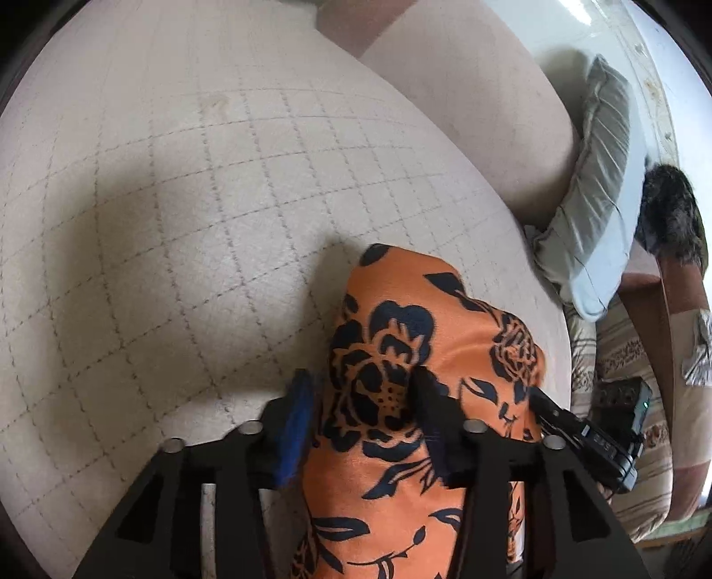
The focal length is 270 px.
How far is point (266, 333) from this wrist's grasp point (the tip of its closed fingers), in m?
0.05

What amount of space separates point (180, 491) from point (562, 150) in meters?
0.56

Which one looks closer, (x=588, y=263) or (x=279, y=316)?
(x=279, y=316)

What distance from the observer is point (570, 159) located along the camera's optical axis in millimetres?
332

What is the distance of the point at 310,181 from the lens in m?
0.17

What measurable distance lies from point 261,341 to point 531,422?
0.774 feet

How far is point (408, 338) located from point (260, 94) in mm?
202

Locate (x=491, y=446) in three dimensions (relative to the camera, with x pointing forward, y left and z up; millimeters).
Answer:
(64, -39, -43)

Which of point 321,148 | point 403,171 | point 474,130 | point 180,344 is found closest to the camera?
point 180,344

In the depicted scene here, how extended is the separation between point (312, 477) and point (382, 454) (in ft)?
0.11

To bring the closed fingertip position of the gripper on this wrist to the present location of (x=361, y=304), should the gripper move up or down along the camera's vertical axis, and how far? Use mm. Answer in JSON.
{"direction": "up", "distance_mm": 30}

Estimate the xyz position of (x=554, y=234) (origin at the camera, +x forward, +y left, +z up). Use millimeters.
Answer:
(376, -334, 103)

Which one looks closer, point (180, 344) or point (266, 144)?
point (180, 344)

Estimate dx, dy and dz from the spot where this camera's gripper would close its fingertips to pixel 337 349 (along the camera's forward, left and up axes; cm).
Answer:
(-0.2, 0.9, 1.0)

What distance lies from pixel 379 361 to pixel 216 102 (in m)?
0.19

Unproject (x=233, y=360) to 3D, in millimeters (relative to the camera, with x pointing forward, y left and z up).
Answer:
(121, 59, -31)

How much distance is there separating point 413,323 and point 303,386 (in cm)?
6.1

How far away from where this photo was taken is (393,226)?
213 mm

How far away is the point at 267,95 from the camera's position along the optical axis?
0.17 metres

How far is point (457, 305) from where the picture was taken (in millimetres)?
150

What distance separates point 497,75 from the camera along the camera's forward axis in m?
0.26

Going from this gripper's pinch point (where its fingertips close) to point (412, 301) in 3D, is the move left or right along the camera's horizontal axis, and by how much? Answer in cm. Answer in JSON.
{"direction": "right", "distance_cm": 2.8}

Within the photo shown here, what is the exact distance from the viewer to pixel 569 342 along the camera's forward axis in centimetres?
52.5

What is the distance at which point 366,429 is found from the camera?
110 mm

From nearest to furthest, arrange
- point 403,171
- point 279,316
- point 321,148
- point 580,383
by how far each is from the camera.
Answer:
point 279,316
point 321,148
point 403,171
point 580,383

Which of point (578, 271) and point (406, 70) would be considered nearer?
point (406, 70)

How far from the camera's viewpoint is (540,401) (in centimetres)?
20.1
